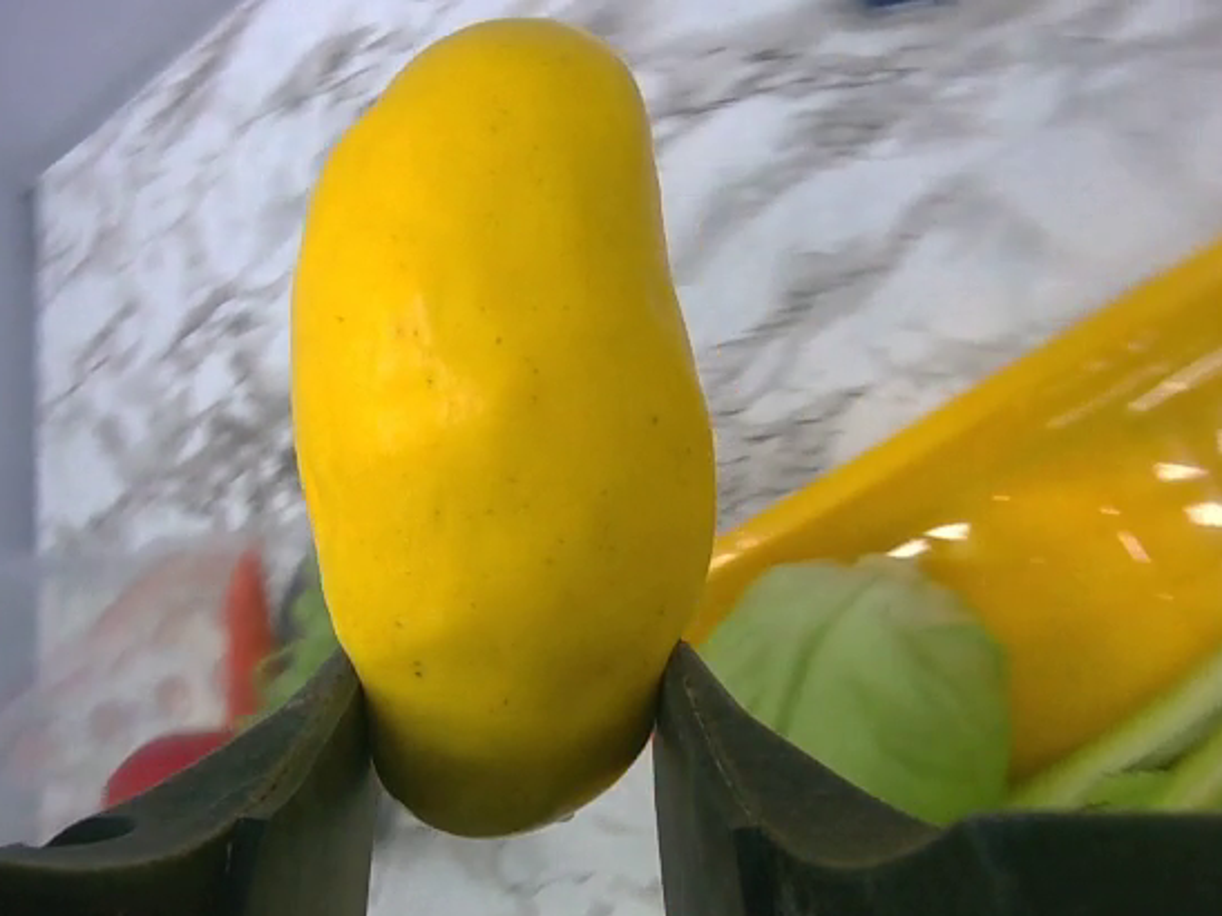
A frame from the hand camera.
- the yellow fruit at 503,425 span: 0.10 m
- est. distance the cabbage at 865,664 to the yellow fruit at 503,425: 0.18 m
- the yellow fruit at 503,425 width: 0.05 m
- the yellow fruit at 503,425 distance from lens: 0.10 m
